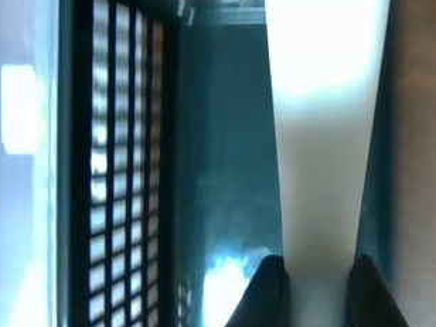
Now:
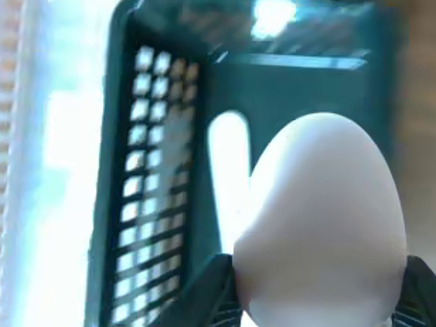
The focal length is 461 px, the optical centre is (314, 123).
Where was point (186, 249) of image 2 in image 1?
[167, 232]
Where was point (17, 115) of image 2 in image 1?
out of view
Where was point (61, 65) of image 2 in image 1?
[12, 39]
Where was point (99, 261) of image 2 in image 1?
[65, 246]
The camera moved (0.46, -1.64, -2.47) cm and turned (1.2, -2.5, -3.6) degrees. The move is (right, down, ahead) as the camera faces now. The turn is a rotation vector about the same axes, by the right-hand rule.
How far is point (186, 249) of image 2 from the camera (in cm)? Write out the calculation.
Same point in image 1: (167, 232)
Lens distortion: small
Corrected for the turn = (167, 232) rotated by (-1.2, 2.5, 3.6) degrees = (181, 232)
Disparity in y = 232 - 249 = -17 px
Pixels from centre = 232 - 123 = 109 px
Depth = (focal length × move down - pixels from centre × move ahead) / disparity = (461 × (-1.64) - 109 × (-2.47)) / (-17) = (-756.04 - (-269.23)) / (-17) = -486.81 / (-17) = 28.6 cm
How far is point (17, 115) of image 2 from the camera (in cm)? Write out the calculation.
Same point in image 1: out of view, so can't triangulate
Depth ≈ 29.5 cm
